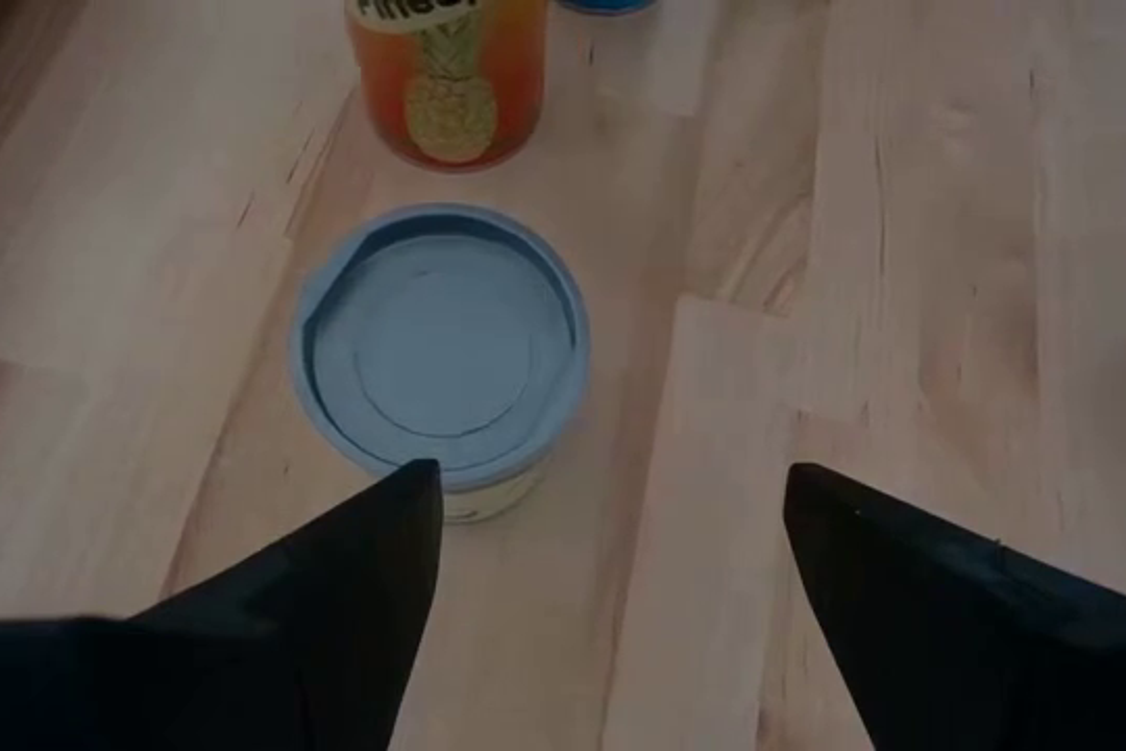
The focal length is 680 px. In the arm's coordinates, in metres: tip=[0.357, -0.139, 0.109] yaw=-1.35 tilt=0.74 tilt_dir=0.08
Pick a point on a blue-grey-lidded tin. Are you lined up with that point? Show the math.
Blue-grey-lidded tin: at (441, 357)
Going straight down, the gripper lands at: (555, 576)
Gap right in the picture: about -0.034 m
Gap up in the picture: about 0.039 m
Picture right, in the arm's axes = (cos(yaw), sin(yaw)) = (cos(-1.35), sin(-1.35)) = (0.219, -0.976)
Picture up, in the arm's axes = (-sin(yaw), cos(yaw)) = (0.976, 0.219)
Move = gap right * picture right + gap up * picture up = -0.034 * (0.219, -0.976) + 0.039 * (0.976, 0.219) = (0.031, 0.042) m
New position = tip + move = (0.357, -0.139) + (0.031, 0.042) = (0.388, -0.097) m
Distance to move = sqrt(0.031^2 + 0.042^2) = 0.052 m
Lined up (within 0.02 m)? 0.052 >= 0.02, so no
